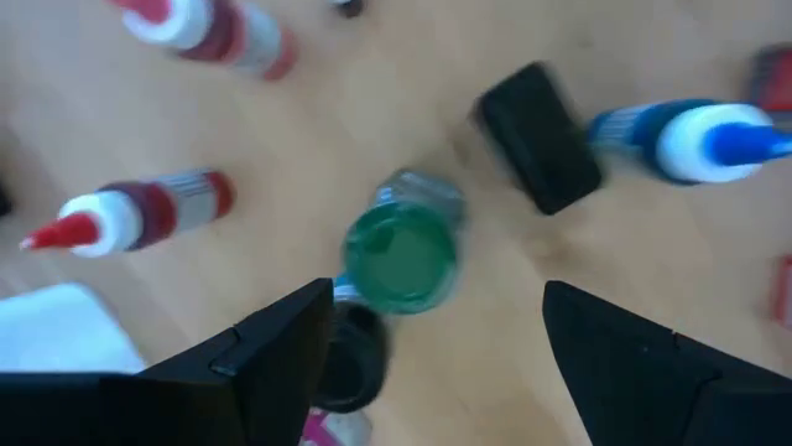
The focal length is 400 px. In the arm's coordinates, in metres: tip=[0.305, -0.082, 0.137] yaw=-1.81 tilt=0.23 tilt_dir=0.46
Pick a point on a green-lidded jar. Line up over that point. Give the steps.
Green-lidded jar: at (402, 253)
Spot straight below the gripper: (443, 261)
Offset right in the picture ~ -0.015 m
Offset up in the picture ~ 0.003 m
Picture right, in the arm's axes = (cos(yaw), sin(yaw)) = (cos(-1.81), sin(-1.81)) = (-0.237, -0.972)
Picture up, in the arm's axes = (-sin(yaw), cos(yaw)) = (0.972, -0.237)
Move = offset right * picture right + offset up * picture up = -0.015 * (-0.237, -0.972) + 0.003 * (0.972, -0.237) = (0.006, 0.014) m
Goal = tip + move = (0.305, -0.082) + (0.006, 0.014) = (0.311, -0.068) m
Length of the move = sqrt(0.006**2 + 0.014**2) = 0.015 m
Already lined up (within 0.02 m)? 0.015 < 0.02, so yes
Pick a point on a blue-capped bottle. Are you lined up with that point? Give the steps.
Blue-capped bottle: at (693, 138)
Spot straight below the gripper: (443, 261)
Offset right in the picture ~ 0.087 m
Offset up in the picture ~ 0.044 m
Picture right, in the arm's axes = (cos(yaw), sin(yaw)) = (cos(-1.81), sin(-1.81)) = (-0.237, -0.972)
Picture up, in the arm's axes = (-sin(yaw), cos(yaw)) = (0.972, -0.237)
Move = offset right * picture right + offset up * picture up = 0.087 * (-0.237, -0.972) + 0.044 * (0.972, -0.237) = (0.022, -0.095) m
Goal = tip + move = (0.305, -0.082) + (0.022, -0.095) = (0.327, -0.177) m
Length of the move = sqrt(0.022**2 + (-0.095)**2) = 0.098 m
Lined up (within 0.02 m)? 0.098 >= 0.02, so no
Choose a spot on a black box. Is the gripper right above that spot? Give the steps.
Black box: at (538, 138)
Spot straight below the gripper: (443, 261)
Offset right in the picture ~ 0.035 m
Offset up in the picture ~ 0.045 m
Picture right, in the arm's axes = (cos(yaw), sin(yaw)) = (cos(-1.81), sin(-1.81)) = (-0.237, -0.972)
Picture up, in the arm's axes = (-sin(yaw), cos(yaw)) = (0.972, -0.237)
Move = offset right * picture right + offset up * picture up = 0.035 * (-0.237, -0.972) + 0.045 * (0.972, -0.237) = (0.035, -0.045) m
Goal = tip + move = (0.305, -0.082) + (0.035, -0.045) = (0.340, -0.127) m
Length of the move = sqrt(0.035**2 + (-0.045)**2) = 0.057 m
Lined up (within 0.02 m)? 0.057 >= 0.02, so no
